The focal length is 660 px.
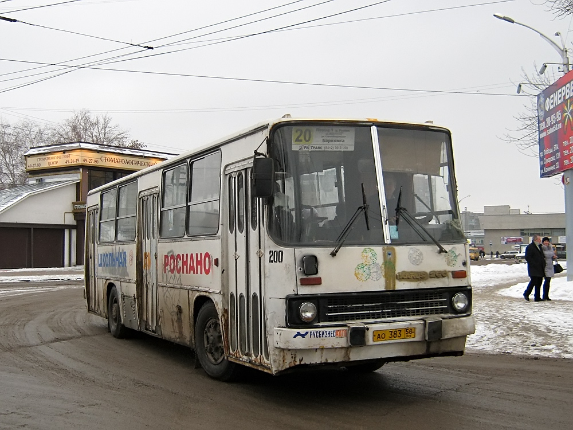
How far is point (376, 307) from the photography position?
664 cm

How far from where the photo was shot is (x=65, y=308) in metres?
18.1

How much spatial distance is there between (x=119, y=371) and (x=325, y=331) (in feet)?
12.5

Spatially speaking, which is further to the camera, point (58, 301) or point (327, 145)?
point (58, 301)

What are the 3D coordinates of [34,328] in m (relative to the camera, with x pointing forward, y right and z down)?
(13.59, -5.22, 2.34)

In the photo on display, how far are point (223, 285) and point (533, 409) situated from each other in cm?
358

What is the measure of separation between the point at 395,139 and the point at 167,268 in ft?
13.5

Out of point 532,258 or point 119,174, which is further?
point 119,174

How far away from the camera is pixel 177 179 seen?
9.49 metres

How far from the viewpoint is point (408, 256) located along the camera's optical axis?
6867mm

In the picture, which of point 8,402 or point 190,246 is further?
point 190,246

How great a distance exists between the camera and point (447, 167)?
750 centimetres

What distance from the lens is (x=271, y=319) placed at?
6613 millimetres

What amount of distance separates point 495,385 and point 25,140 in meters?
72.7

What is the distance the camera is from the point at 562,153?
20.4 m

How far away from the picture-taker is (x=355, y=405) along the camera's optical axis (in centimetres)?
672

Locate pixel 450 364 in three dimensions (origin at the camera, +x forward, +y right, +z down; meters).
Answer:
(9.20, 2.30, 2.09)

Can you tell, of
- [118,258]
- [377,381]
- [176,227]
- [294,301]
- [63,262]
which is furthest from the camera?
[63,262]

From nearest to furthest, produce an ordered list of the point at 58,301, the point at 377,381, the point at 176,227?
the point at 377,381, the point at 176,227, the point at 58,301

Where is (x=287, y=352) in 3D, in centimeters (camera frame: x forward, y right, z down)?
(645, 1, 135)

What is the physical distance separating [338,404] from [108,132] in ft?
219

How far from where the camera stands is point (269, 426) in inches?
236

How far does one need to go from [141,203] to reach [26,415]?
194 inches
